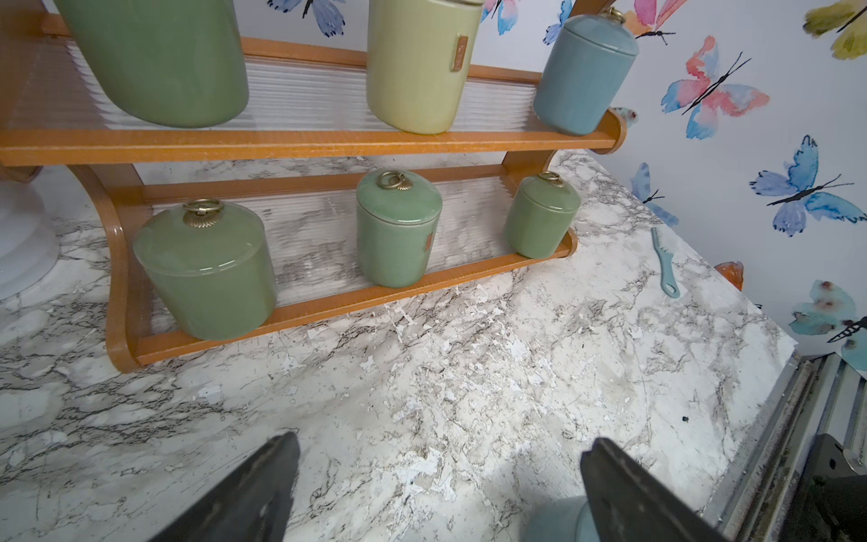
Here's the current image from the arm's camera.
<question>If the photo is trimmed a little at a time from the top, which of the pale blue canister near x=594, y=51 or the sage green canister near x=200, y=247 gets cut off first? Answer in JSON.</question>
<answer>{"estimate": "the pale blue canister"}</answer>
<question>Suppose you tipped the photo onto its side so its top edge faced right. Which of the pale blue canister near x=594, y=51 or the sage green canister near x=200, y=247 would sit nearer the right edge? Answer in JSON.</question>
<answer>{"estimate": "the pale blue canister"}</answer>
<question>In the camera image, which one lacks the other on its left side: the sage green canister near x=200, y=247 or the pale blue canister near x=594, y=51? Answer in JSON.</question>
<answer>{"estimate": "the sage green canister"}</answer>
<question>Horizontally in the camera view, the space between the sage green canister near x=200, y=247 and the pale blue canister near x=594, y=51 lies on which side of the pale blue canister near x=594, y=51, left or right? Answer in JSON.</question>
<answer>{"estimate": "left"}</answer>
